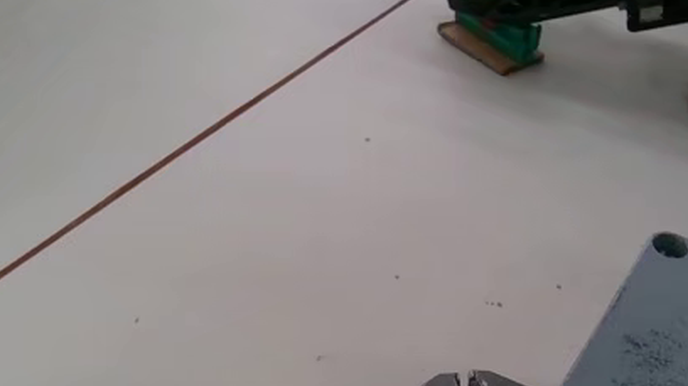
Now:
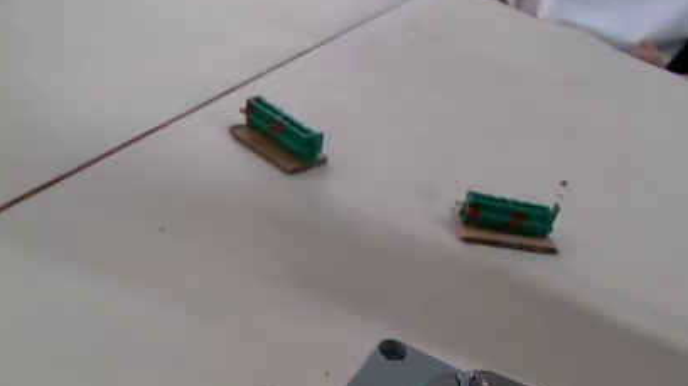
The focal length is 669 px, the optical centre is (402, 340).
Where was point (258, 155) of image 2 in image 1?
[469, 57]
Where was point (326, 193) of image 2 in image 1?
[546, 92]
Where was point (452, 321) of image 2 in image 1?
out of view
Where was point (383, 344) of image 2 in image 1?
[657, 239]
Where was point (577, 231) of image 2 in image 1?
out of view
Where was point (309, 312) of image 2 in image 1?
[538, 220]
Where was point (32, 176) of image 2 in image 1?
[249, 98]
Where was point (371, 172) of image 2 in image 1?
[590, 62]
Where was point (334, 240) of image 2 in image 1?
[557, 140]
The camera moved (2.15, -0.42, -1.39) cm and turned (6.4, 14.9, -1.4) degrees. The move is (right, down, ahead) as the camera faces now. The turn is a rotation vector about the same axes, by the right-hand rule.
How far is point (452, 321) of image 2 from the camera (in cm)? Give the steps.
Match in image 1: out of view, so can't triangulate
Depth ≈ 27.1 cm
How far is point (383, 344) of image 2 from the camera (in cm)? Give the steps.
Match in image 1: (657, 239)
Lens distortion: small
Corrected for the turn = (657, 239) rotated by (-6.4, -14.9, 1.4) degrees = (472, 322)
Parallax in x = 472 - 383 = 89 px
Pixels from centre = 472 - 402 = 70 px
Depth = (focal length × move right - pixels from centre × move ahead) / parallax = (669 × 2.15 - 70 × (-1.39)) / 89 = (1438.35 - (-97.3)) / 89 = 1535.65 / 89 = 17.3 cm
